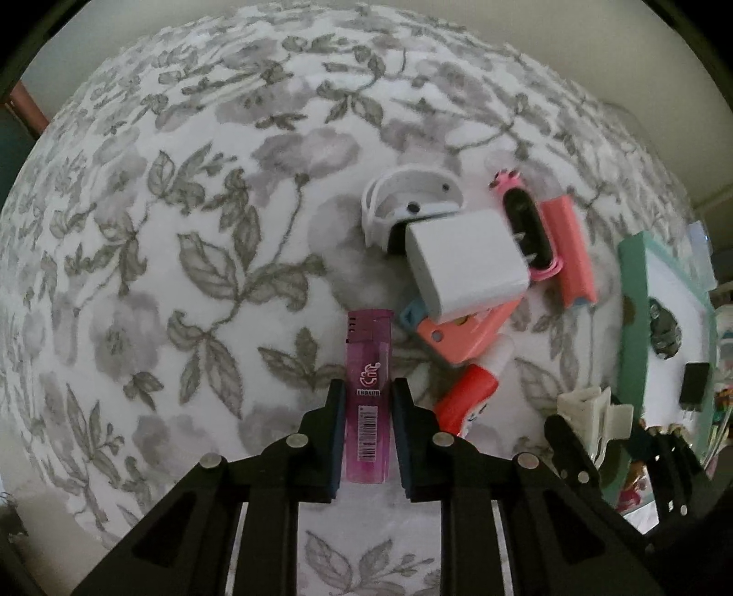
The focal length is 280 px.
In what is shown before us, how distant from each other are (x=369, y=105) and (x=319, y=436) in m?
0.207

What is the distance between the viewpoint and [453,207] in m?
0.121

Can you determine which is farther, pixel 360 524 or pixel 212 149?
pixel 212 149

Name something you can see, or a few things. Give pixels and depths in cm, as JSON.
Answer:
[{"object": "white charger", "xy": [463, 266], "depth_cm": 10.1}, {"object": "clip", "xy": [591, 413], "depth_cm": 10.5}, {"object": "purple lighter", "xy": [368, 394], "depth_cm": 11.3}]

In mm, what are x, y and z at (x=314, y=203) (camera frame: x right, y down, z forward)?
(-28, -62, 148)

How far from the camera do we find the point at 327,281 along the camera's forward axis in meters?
0.142

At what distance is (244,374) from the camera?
5.19 inches

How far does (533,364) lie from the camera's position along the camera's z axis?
0.144 meters

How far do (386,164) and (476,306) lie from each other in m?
0.107

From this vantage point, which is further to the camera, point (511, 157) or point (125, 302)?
point (511, 157)

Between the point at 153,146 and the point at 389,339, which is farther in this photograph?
the point at 153,146

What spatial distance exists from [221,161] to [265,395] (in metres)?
0.150

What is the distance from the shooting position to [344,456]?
12.2 centimetres

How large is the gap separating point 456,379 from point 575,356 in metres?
0.092

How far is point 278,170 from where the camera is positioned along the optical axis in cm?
15.1

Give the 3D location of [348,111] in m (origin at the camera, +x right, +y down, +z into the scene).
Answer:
(-0.012, -0.144, 0.162)

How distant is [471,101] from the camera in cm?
17.3

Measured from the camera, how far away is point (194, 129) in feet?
0.500
